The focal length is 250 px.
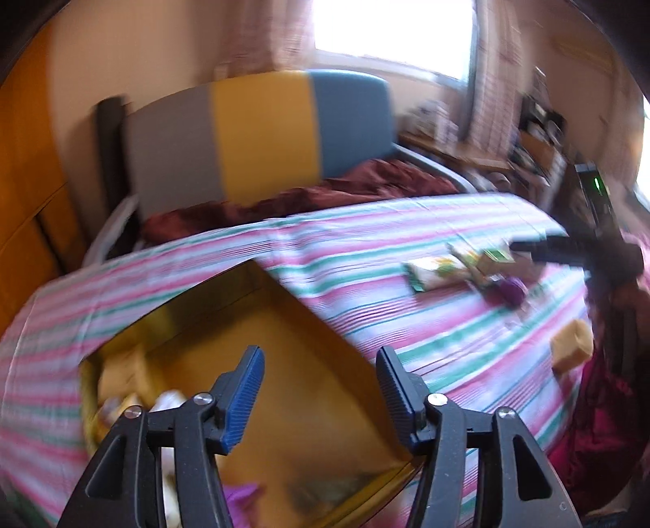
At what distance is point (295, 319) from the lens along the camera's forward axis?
10.78 inches

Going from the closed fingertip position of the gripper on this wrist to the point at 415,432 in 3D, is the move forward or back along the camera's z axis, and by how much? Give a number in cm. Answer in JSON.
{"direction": "back", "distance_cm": 6.5}

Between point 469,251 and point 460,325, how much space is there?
158mm

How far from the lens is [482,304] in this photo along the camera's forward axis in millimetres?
305

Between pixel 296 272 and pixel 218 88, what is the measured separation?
0.838 meters

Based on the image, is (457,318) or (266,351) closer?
(266,351)

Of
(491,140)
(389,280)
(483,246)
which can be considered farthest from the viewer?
(491,140)

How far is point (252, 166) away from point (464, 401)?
3.087ft

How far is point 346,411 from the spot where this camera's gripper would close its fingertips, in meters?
0.121

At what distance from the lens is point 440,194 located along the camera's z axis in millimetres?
699

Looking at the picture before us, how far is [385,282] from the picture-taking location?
0.338 m

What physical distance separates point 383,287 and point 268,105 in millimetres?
830

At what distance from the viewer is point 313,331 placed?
0.247 meters

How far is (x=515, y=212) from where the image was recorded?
21.64 inches

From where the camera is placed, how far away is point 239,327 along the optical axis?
0.937ft

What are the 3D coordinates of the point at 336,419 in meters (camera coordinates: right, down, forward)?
(0.015, 0.126, 0.207)

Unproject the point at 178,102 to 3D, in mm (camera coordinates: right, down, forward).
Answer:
(-526, -675, 633)

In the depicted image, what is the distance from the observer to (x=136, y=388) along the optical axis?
0.192 m

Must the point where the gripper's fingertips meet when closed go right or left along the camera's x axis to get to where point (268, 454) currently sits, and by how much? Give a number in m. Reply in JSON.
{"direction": "left", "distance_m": 0.045}

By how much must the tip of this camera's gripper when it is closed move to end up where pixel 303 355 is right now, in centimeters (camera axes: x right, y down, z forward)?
(-1.7, 4.2, 12.7)

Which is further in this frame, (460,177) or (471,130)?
(471,130)

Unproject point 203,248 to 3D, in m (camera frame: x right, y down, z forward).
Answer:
(-0.205, -0.062, 0.408)

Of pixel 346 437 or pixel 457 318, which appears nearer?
pixel 346 437

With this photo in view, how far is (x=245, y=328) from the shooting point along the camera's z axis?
11.24 inches

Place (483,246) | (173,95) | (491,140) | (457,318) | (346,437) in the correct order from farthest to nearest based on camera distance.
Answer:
(491,140) > (173,95) > (483,246) > (457,318) > (346,437)

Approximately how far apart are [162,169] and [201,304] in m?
0.786

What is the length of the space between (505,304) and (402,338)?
0.195 meters
